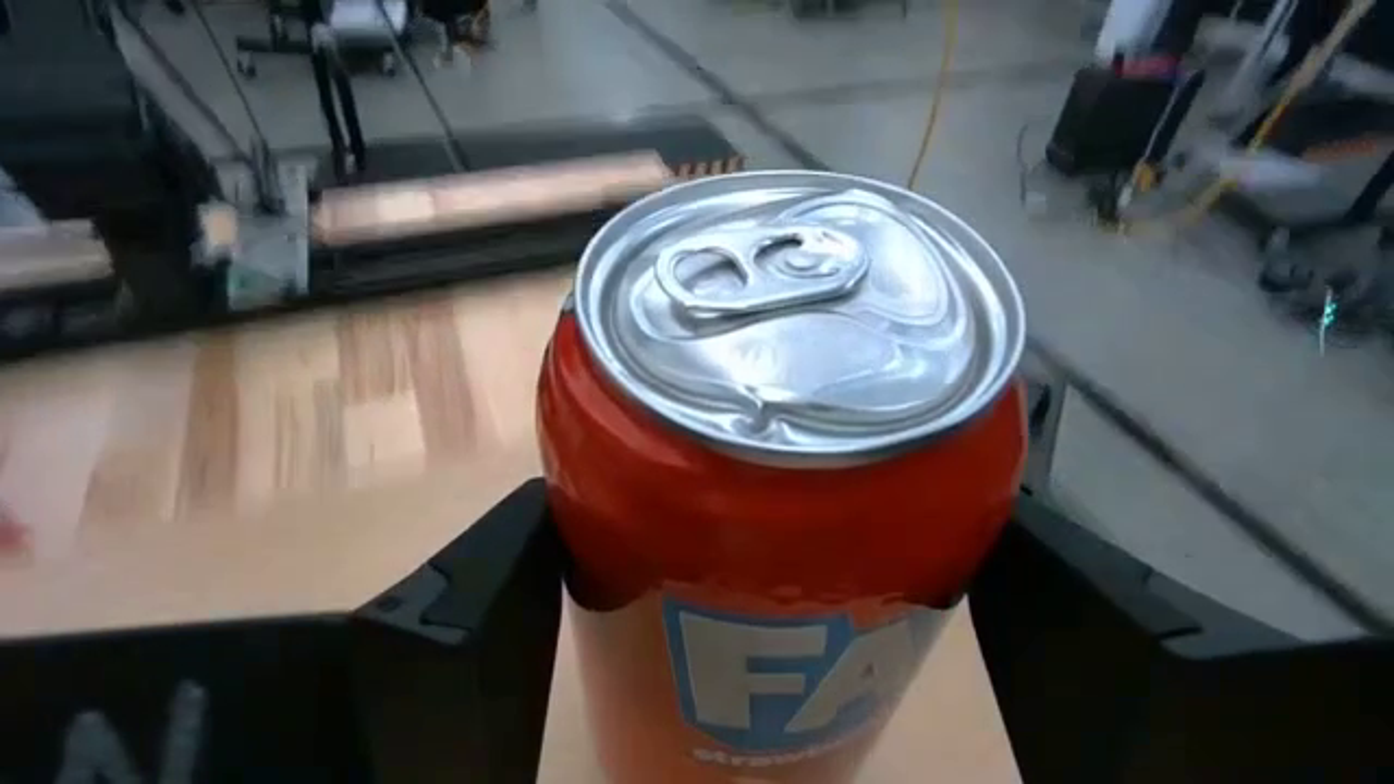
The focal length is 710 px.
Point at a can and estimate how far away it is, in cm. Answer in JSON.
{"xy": [787, 471], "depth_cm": 7.9}
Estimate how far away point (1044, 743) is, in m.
0.090
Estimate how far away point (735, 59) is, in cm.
344.7
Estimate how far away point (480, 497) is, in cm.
39.8
